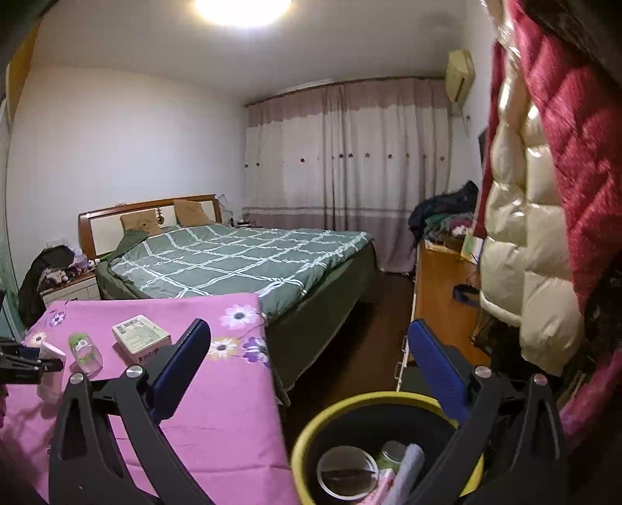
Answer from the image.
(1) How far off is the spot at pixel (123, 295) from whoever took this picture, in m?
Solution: It's 1.17 m away.
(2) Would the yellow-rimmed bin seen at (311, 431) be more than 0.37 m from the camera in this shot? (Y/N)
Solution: N
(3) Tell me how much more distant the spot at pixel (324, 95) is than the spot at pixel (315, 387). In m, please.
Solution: Around 1.61 m, I think.
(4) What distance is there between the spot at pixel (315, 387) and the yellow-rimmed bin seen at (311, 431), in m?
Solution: About 1.07 m, straight-line.
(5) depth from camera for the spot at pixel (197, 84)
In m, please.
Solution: The camera is 2.47 m from the spot at pixel (197, 84).
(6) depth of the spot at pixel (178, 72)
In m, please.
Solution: I'd say 2.00 m.
